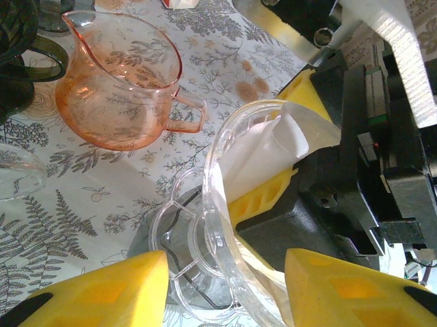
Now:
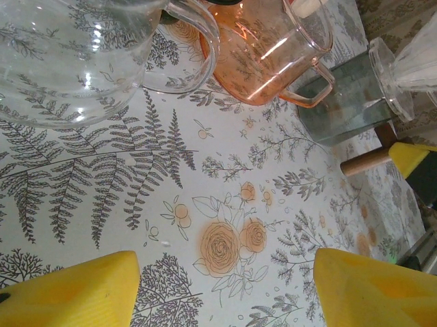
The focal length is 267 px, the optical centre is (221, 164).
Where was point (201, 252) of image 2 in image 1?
hidden
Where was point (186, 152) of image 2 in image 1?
[82, 223]
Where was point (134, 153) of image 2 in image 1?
[24, 253]
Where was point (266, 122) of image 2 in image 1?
[170, 146]
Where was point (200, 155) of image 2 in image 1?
[99, 218]
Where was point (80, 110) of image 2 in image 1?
out of view
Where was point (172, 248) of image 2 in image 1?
hidden
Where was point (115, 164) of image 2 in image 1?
[6, 273]
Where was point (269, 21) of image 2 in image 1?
[98, 81]
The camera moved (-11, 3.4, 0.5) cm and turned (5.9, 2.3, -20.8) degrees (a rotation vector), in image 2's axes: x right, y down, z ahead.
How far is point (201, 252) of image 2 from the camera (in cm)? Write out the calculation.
In image 1: hidden, so can't triangulate
Depth by eye ~ 19.1 cm
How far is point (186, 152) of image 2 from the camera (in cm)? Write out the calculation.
In image 1: (82, 223)
Lens distortion: small
Corrected for the turn = (82, 223) rotated by (-5.9, -2.3, 20.8) degrees = (48, 196)
Shift in x = 48 - 186 = -138 px
Pixels from centre = 48 - 221 = -173 px
Depth = (focal length * move right - pixels from centre * move ahead) / shift = (267 * (-11) - (-173) * 0.5) / (-138) = (-2937 - (-86.5)) / (-138) = -2850.5 / (-138) = 20.7 cm
